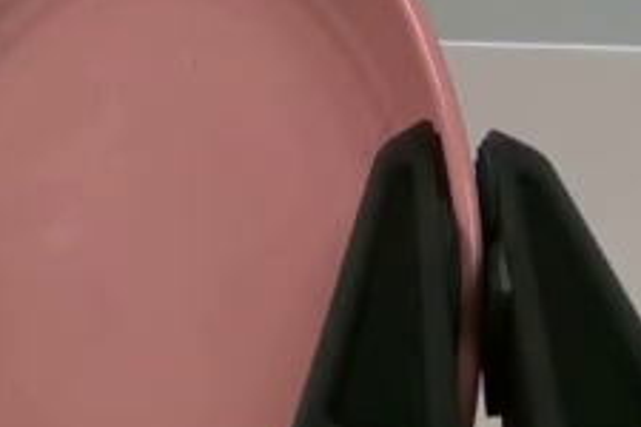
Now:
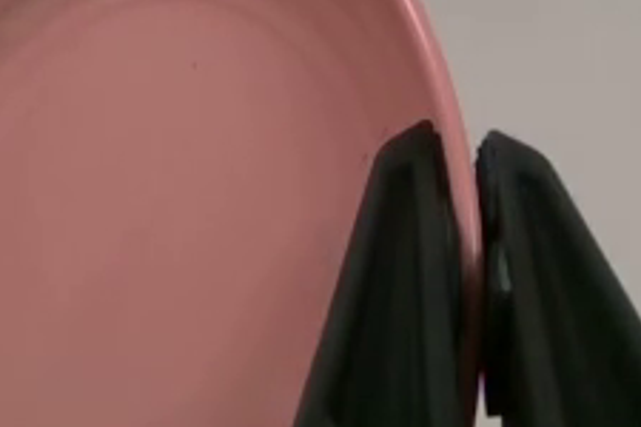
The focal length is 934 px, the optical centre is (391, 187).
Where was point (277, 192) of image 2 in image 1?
moved
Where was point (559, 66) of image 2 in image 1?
hidden
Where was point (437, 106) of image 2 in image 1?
on the gripper
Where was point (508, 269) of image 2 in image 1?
on the gripper
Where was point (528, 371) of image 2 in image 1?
on the gripper
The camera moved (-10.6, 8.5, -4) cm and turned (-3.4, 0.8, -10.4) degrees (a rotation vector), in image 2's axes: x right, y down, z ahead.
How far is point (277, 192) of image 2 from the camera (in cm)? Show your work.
In image 1: it moved, so can't triangulate
Estimated depth ≈ 14.6 cm
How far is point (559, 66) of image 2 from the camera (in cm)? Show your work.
In image 1: hidden, so can't triangulate
Estimated depth ≈ 60.1 cm
